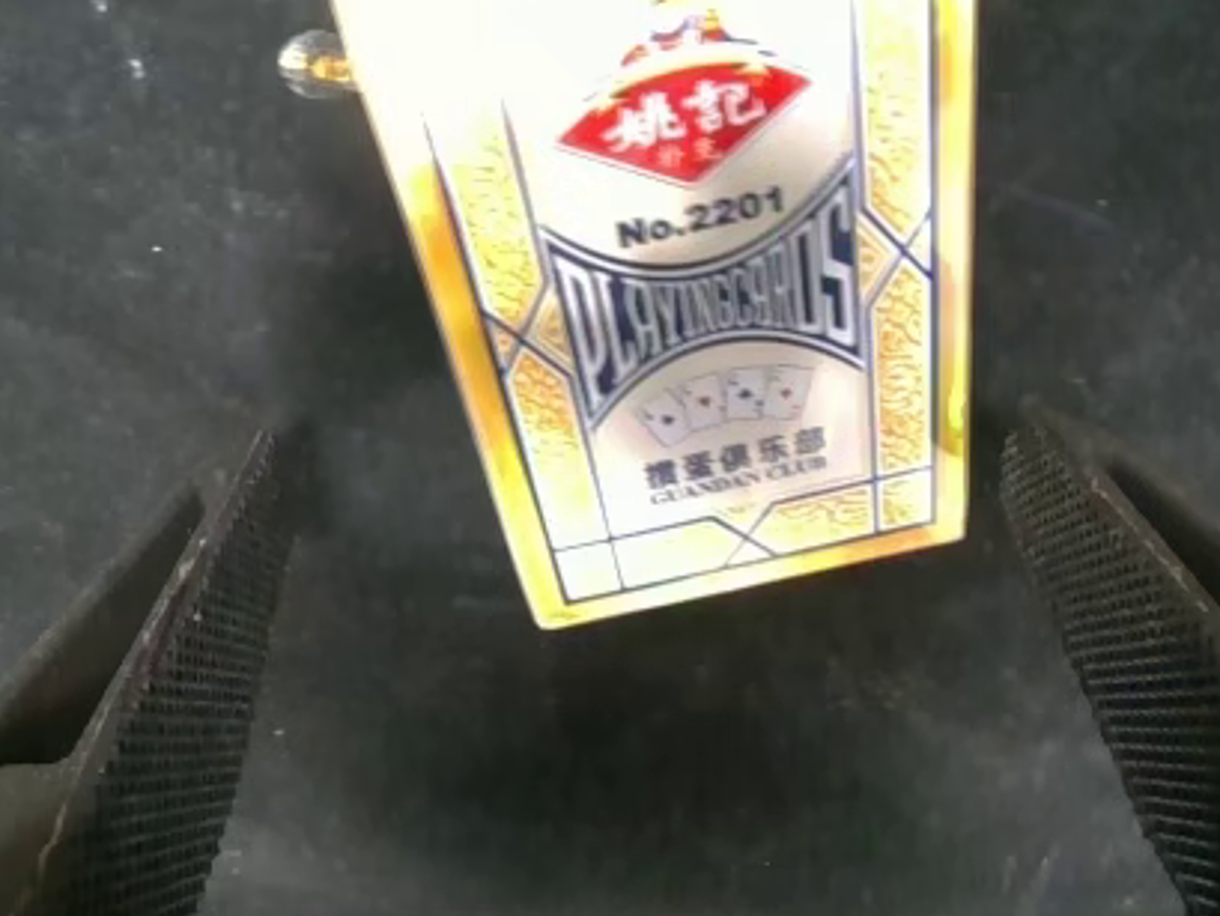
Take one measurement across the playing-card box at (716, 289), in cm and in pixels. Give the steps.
True size ≈ 6.0 cm
Edge pixels: (428, 289), (967, 289)
Size in pixels = 967 - 428 = 539 px
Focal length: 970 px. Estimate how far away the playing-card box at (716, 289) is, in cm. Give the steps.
Distance from the camera = focal length · true size / size in pixels = 970 · 6.0 / 539 = 10.8 cm
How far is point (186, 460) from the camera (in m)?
0.131
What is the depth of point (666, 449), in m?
0.116
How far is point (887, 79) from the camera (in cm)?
9.4
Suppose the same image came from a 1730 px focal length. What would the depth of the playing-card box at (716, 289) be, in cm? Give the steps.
Distance from the camera = focal length · true size / size in pixels = 1730 · 6.0 / 539 = 19.3 cm
